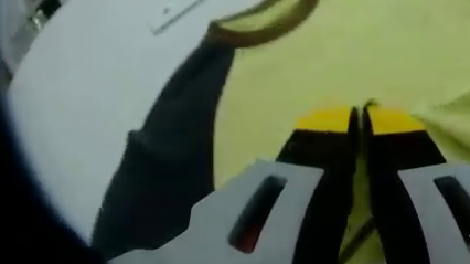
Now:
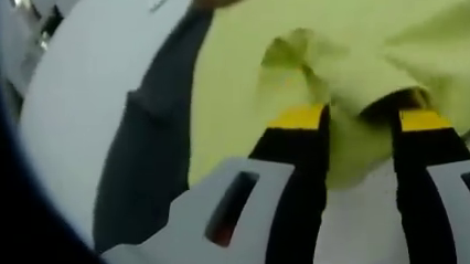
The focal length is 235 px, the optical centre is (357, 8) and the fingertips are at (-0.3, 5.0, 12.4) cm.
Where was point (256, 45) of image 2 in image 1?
[287, 102]
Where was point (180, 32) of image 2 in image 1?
[192, 70]
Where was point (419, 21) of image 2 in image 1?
out of view
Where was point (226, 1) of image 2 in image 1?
[249, 40]
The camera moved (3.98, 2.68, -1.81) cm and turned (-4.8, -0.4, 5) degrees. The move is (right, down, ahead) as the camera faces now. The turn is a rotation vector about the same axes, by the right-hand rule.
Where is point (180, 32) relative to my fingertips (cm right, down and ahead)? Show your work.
In image 1: (192, 70)
Lens distortion: too large to triangulate
Depth ≈ 18.5 cm
Right of the camera ≈ -17.7 cm
Down from the camera ≈ 2.4 cm
From the fingertips = (right, down, depth) - fingertips = (-17.7, 2.4, 18.5) - (-0.3, 5.0, 12.4) = (-17.4, -2.6, 6.1) cm
Would closing now pinch that exact spot? no
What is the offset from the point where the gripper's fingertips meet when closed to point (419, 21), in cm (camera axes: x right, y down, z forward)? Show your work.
In image 1: out of view, so can't triangulate
Depth ≈ 16.5 cm
Right of the camera = (x - centre x) × depth / focal length = (419 - 357) × 16.5 / 235 = 4.4 cm
Down from the camera = (y - centre y) × depth / focal length = (21 - 8) × 16.5 / 235 = 0.9 cm
From the fingertips = (right, down, depth) - fingertips = (4.4, 0.9, 16.5) - (-0.3, 5.0, 12.4) = (4.7, -4.1, 4.1) cm
Would closing now pinch that exact spot? no
